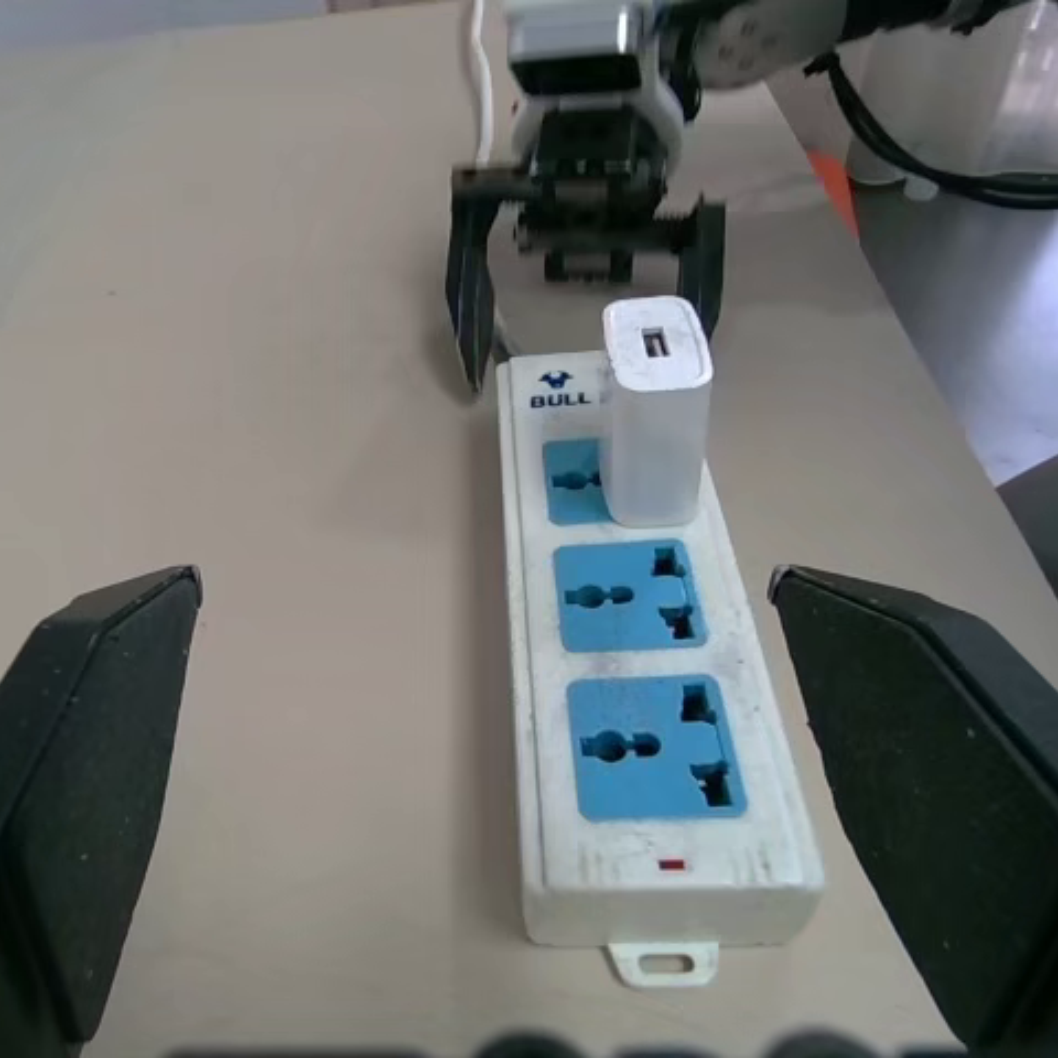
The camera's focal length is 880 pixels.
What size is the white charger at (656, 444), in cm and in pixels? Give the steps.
Real span ≈ 5.7 cm
Edges: (655, 526), (658, 296)
Span in the image = sqrt((658 - 655)^2 + (526 - 296)^2) = 230 px
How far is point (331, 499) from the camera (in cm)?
27.7
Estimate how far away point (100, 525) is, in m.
0.28
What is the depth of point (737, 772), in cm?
17.2
